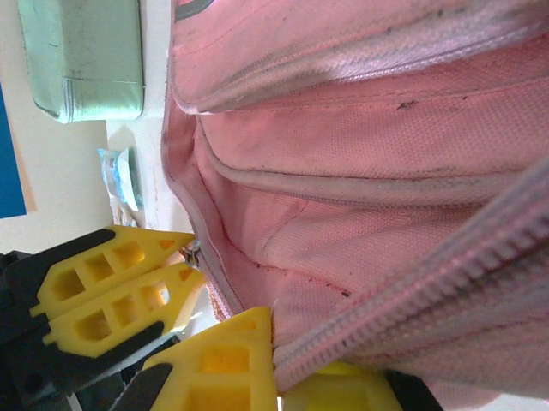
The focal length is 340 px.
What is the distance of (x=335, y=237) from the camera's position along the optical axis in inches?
3.91

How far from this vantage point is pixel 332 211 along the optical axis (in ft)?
0.35

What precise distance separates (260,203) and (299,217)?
0.091ft

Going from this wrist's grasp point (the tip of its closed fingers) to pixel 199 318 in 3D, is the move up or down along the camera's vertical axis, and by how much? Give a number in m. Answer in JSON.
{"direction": "down", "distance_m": 0.107}

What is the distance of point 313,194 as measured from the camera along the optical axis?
11.0 centimetres

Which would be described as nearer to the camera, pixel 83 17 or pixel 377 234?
pixel 377 234

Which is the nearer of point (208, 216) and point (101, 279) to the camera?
point (101, 279)

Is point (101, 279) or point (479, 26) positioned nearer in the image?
point (479, 26)

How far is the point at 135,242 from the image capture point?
142 mm

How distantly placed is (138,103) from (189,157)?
260mm

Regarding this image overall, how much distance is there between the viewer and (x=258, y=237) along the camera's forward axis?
0.13m

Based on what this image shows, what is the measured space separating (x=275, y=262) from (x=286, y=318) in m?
0.03

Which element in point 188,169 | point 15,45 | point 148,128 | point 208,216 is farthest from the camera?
point 15,45

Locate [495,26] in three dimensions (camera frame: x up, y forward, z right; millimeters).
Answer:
(35, 65, 44)

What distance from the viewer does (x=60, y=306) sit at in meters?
0.12

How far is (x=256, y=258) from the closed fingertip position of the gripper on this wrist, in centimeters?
4.0

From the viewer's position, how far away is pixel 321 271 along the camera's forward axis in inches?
3.73

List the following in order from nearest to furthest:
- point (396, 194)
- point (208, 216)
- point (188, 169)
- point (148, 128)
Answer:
1. point (396, 194)
2. point (208, 216)
3. point (188, 169)
4. point (148, 128)

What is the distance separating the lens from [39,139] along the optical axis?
55.8 cm

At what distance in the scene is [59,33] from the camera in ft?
1.15

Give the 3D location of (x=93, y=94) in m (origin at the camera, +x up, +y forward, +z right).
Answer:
(0.126, 0.382, -0.205)

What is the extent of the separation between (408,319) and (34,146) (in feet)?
2.18

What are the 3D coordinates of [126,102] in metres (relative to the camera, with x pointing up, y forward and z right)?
(0.125, 0.410, -0.178)

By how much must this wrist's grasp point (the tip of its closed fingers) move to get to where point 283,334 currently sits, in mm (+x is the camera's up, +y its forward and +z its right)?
(5, -19, 1)

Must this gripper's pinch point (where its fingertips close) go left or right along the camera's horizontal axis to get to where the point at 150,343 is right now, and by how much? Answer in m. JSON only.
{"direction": "left", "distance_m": 0.048}

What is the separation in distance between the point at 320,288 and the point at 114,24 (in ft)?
1.32

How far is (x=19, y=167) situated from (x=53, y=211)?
3.91 inches
